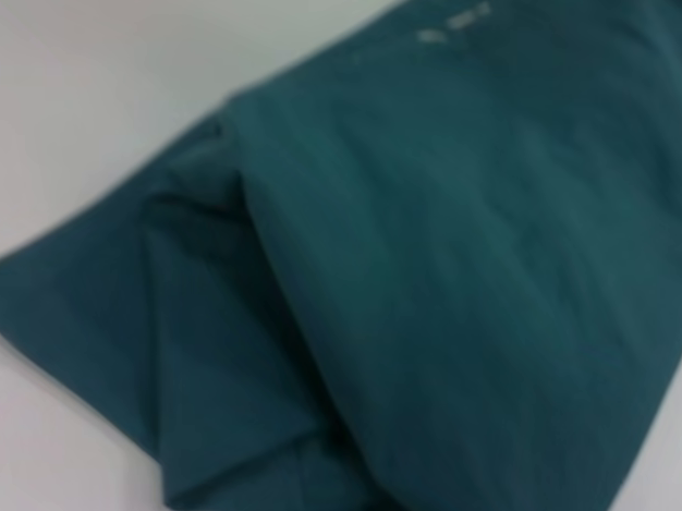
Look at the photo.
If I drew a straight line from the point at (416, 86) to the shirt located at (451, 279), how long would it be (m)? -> 0.129
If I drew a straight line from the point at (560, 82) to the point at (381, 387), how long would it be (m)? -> 0.240
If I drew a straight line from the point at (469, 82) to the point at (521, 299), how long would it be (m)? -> 0.150
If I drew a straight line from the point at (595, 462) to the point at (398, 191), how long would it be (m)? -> 0.130
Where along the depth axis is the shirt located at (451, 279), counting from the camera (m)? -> 0.268
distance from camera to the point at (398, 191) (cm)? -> 28.6
